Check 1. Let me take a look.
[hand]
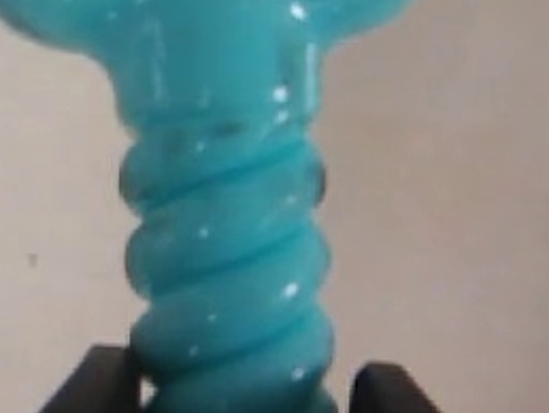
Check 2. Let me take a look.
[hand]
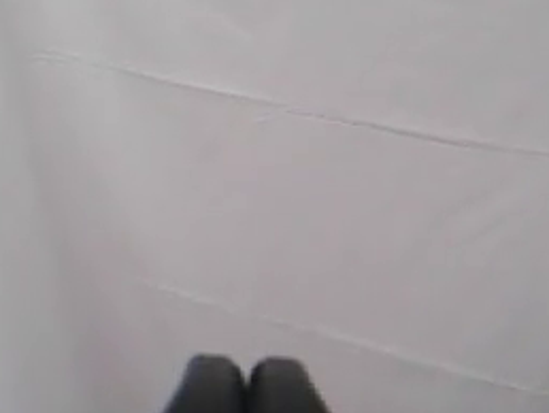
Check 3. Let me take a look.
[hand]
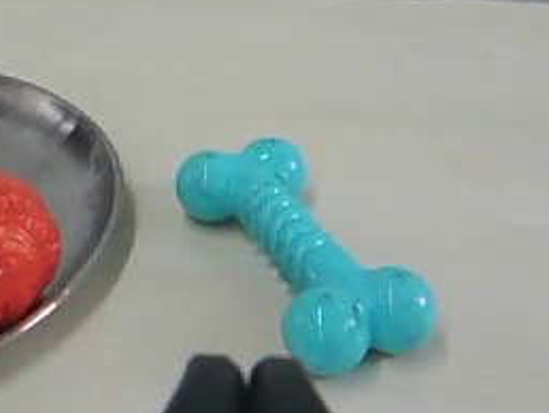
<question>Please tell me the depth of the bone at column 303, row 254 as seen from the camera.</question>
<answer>About 405 mm.</answer>
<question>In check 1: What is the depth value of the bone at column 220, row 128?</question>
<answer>Roughly 107 mm from the viewpoint.</answer>
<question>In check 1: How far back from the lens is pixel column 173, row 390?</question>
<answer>Around 110 mm.</answer>
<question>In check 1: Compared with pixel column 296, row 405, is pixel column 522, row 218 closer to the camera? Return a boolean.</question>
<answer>false</answer>
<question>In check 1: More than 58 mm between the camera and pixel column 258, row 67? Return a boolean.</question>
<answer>true</answer>
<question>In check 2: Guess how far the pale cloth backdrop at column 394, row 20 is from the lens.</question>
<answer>Close to 895 mm.</answer>
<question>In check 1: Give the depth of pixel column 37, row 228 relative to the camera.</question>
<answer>That's 260 mm.</answer>
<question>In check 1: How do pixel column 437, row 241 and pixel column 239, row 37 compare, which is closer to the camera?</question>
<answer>Pixel column 239, row 37 is closer to the camera.</answer>
